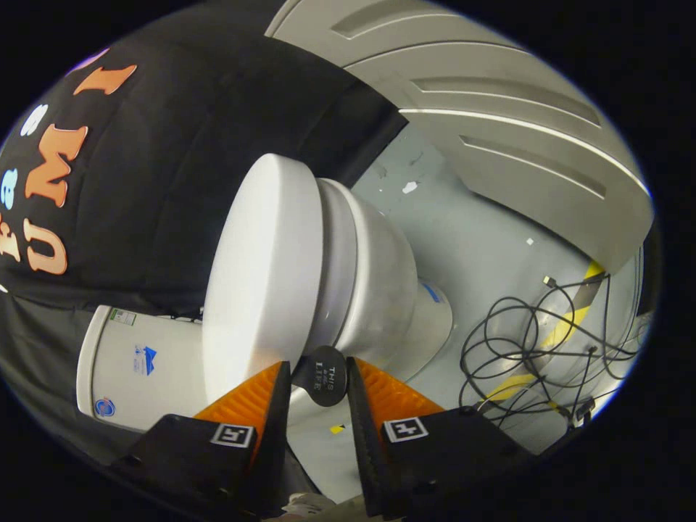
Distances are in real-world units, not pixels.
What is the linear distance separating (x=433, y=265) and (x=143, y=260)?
106.0 cm

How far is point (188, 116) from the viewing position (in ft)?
1.479

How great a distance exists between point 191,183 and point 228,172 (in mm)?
136

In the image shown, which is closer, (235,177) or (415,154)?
(415,154)

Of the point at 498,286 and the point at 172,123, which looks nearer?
the point at 498,286

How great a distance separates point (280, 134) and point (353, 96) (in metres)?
0.294

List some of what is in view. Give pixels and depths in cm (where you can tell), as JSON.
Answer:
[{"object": "pale grey floor", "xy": [467, 239], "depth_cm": 40.8}, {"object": "glossy white ceramic toilet bowl", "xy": [377, 279]}, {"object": "smooth white oval toilet lid", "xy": [261, 268]}, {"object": "white cistern", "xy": [142, 366], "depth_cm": 29.4}]

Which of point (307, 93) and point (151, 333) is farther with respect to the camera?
point (307, 93)

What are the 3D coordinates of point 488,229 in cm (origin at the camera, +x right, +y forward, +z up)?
(26.0, 38.0, 6.8)

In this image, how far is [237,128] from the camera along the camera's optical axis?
0.562m

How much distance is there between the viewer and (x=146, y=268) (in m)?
0.762

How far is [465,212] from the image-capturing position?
422 mm

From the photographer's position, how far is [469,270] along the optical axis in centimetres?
39.2

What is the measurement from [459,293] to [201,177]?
0.810 metres

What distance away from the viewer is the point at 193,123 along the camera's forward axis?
1.567 feet

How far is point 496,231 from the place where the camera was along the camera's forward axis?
366 millimetres

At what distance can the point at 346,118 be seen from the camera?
67.7cm

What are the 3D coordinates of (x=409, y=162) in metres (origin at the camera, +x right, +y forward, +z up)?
(0.165, 0.550, 0.290)
